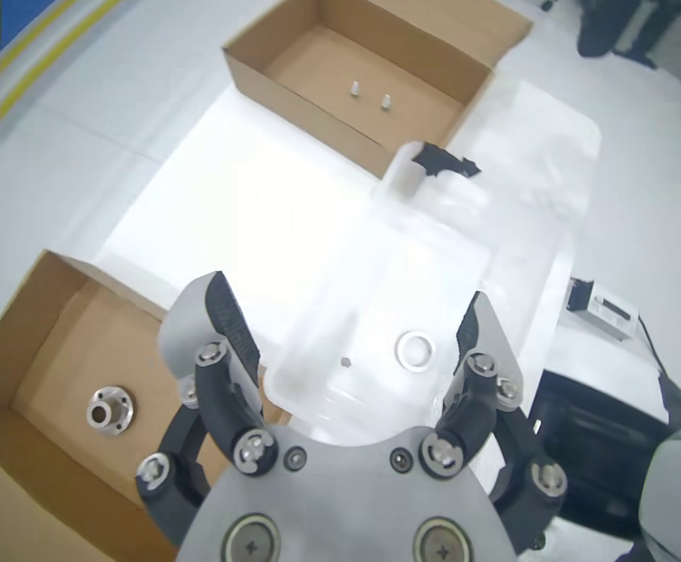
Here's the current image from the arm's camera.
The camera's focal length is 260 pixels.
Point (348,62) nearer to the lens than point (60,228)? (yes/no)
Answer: Yes
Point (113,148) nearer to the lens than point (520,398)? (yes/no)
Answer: No
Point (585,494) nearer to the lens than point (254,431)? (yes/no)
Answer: No
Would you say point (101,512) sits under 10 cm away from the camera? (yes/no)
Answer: No
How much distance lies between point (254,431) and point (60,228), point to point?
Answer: 143.1 cm
